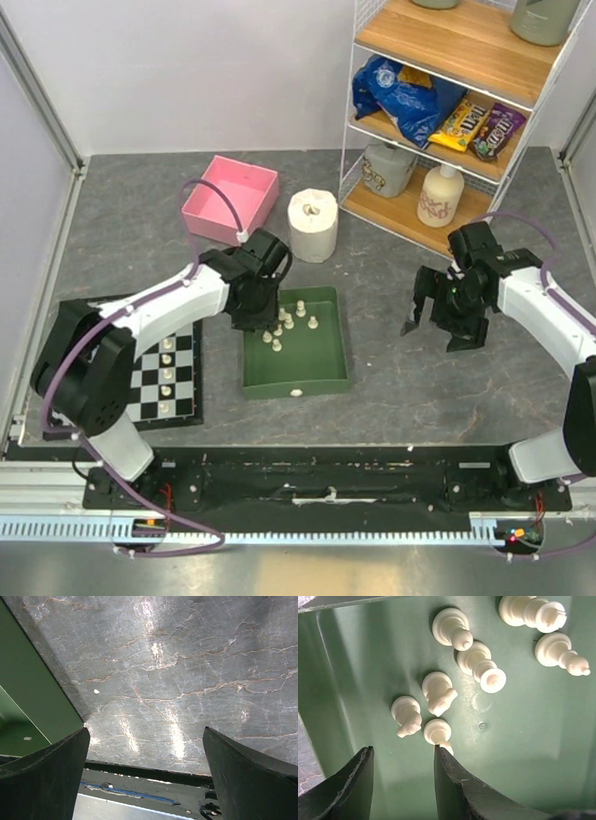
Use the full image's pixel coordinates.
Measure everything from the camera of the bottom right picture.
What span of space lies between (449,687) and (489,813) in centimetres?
10.2

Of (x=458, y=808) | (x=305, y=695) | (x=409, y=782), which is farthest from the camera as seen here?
(x=409, y=782)

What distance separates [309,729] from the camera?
0.382 ft

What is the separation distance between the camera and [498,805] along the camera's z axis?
7.9cm

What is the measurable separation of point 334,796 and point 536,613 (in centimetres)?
11.0

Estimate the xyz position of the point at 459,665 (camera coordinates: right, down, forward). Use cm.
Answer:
(0.6, -2.4, 17.2)

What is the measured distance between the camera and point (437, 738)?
0.617ft

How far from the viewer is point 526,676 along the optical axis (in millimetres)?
191

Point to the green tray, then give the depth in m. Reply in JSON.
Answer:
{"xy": [311, 688], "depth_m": 0.128}

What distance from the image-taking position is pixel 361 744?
0.620ft

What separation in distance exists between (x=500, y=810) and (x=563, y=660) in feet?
0.38

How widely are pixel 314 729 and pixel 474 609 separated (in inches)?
4.10

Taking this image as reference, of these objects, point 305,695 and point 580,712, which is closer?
point 305,695

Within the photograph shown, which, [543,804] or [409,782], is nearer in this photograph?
[409,782]

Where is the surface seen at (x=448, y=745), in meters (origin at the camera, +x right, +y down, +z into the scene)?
(0.000, 0.023, 0.183)

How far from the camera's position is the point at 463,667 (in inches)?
6.72

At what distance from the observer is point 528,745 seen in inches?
8.58

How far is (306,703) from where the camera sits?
118 mm
